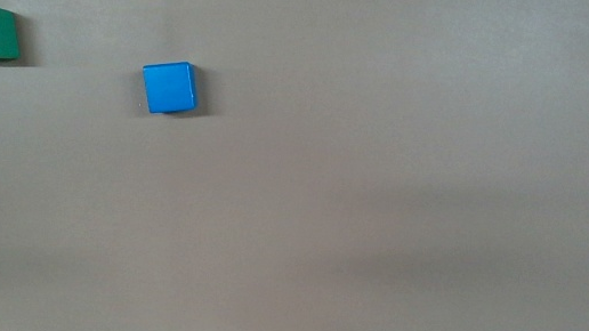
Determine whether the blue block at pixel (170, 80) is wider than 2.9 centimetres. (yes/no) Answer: yes
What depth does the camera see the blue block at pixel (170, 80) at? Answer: 46.4 centimetres
